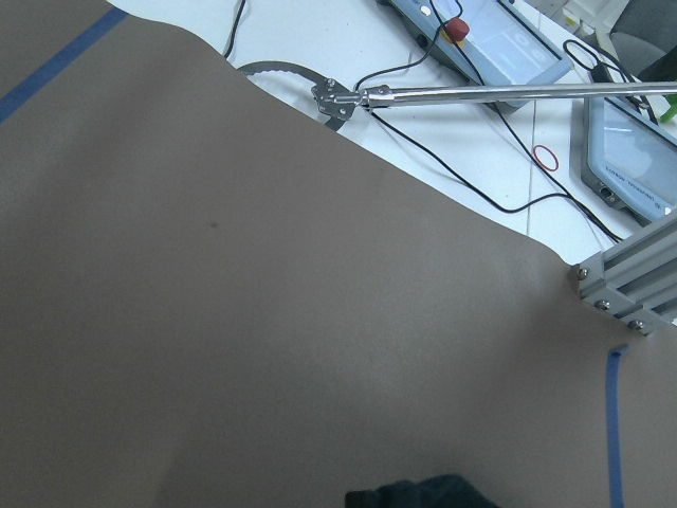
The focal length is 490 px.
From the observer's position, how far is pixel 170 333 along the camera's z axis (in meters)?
0.230

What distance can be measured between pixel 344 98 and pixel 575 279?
27.9cm

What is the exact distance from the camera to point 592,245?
0.598 metres

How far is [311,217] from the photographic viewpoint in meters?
0.299

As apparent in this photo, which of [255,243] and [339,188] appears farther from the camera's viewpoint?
[339,188]

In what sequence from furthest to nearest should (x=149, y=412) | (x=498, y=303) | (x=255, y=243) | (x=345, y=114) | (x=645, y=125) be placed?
(x=645, y=125) > (x=345, y=114) > (x=498, y=303) > (x=255, y=243) > (x=149, y=412)

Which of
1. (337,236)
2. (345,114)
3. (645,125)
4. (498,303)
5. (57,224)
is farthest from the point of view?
(645,125)

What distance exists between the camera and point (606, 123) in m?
0.720

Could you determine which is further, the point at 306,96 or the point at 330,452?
the point at 306,96

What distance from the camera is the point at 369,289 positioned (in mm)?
290

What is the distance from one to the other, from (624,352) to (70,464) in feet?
1.151

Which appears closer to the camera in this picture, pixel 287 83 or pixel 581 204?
pixel 287 83

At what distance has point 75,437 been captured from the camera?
0.636 ft

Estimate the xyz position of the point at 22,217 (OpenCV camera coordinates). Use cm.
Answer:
(-14.7, -1.8, 22.8)

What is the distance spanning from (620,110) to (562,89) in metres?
0.183

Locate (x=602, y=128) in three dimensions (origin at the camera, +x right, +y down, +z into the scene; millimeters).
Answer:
(369, -180, 687)

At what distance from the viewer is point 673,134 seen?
85.8 cm

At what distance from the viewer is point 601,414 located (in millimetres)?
317

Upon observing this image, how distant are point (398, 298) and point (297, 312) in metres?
0.066

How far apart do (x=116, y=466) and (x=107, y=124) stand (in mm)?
178

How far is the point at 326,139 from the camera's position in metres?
0.337

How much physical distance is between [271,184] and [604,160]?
0.535 meters

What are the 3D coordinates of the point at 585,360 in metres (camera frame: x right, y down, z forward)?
(0.168, 0.070, 0.334)
